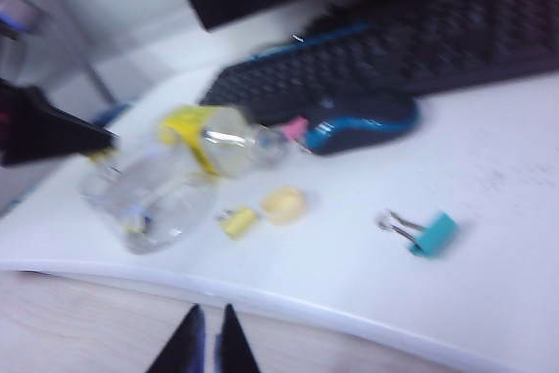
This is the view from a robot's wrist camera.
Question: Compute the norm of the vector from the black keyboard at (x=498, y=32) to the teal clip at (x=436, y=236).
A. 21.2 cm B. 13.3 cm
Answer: A

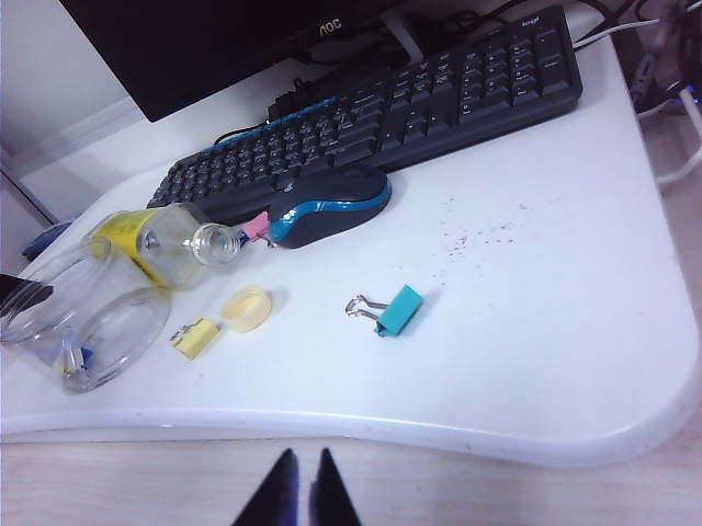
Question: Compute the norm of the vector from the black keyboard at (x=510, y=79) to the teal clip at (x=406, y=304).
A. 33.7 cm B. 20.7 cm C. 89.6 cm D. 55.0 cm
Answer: B

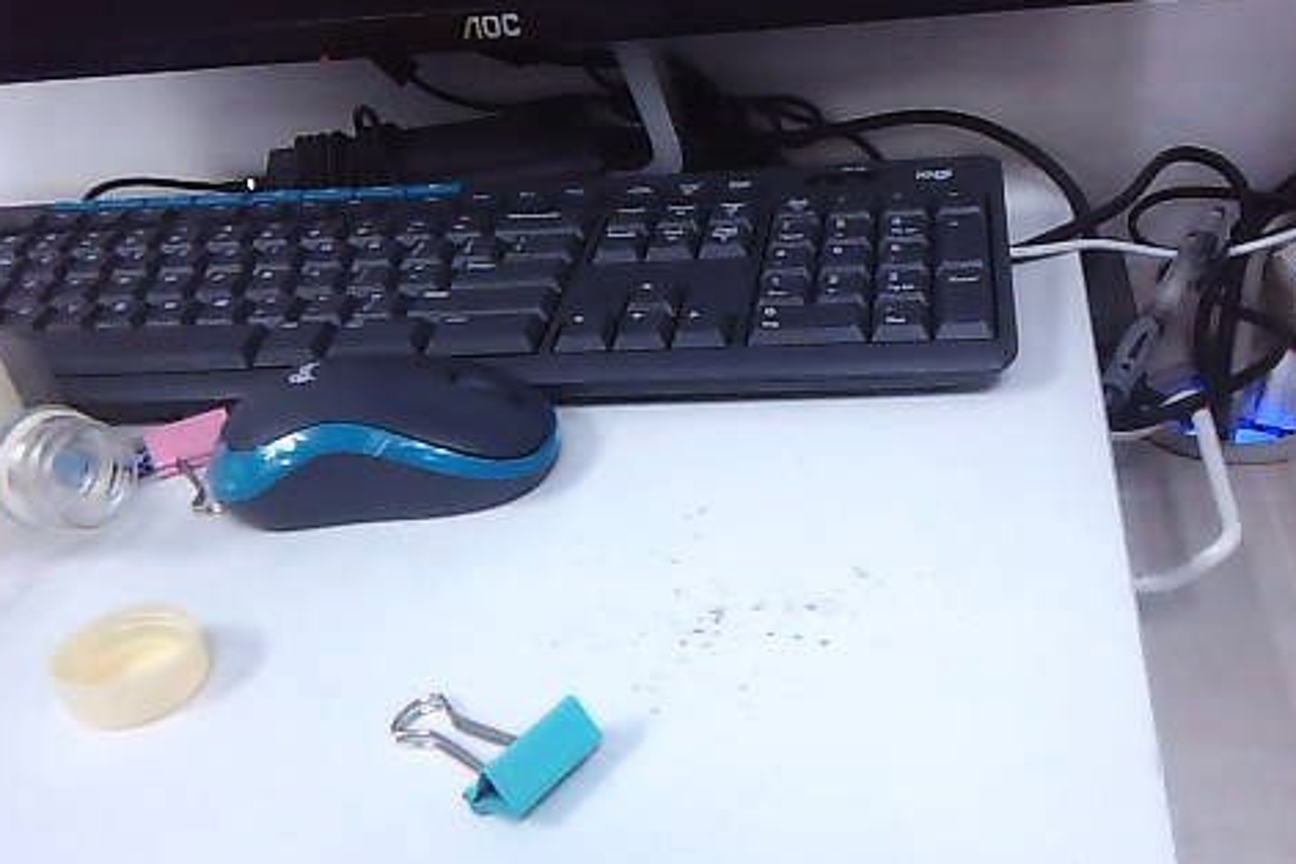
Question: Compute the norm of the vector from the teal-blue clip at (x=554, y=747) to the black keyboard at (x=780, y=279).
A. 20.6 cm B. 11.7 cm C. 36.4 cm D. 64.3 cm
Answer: A

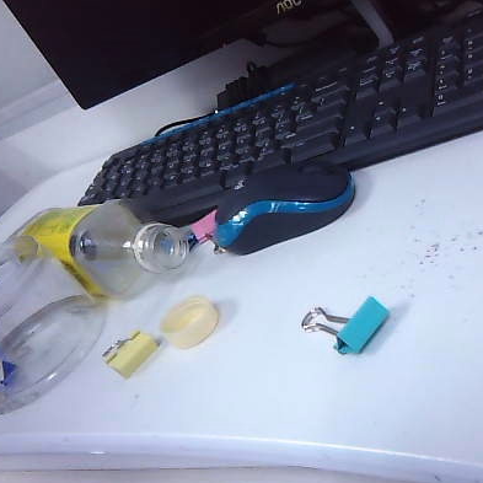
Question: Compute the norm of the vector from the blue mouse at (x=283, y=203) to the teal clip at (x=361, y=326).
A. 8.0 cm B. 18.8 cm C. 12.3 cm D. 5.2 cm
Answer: C

